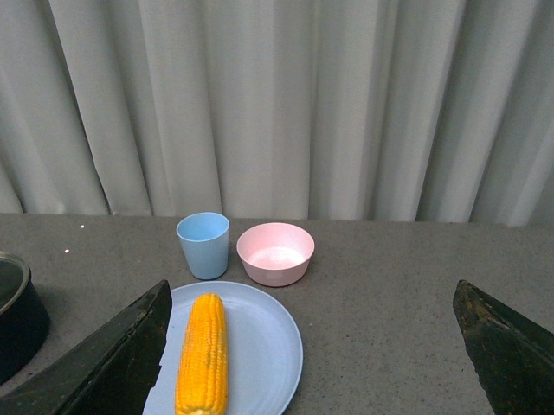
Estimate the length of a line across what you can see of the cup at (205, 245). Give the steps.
True span ≈ 6.6 cm
Endpoints: (182, 245), (228, 245)
Span in pixels = 228 - 182 = 46 px
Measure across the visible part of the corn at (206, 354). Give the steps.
True span ≈ 4.7 cm
Endpoints: (182, 354), (227, 354)
Span in pixels = 227 - 182 = 45 px
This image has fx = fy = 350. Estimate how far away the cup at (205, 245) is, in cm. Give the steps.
Distance = focal length * true span / span in pixels = 350 * 6.6 / 46 = 50.2 cm
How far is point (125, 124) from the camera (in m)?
0.590
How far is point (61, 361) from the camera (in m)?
0.068
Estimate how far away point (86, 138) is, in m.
0.618
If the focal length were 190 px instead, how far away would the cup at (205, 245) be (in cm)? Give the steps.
Distance = focal length * true span / span in pixels = 190 * 6.6 / 46 = 27.3 cm
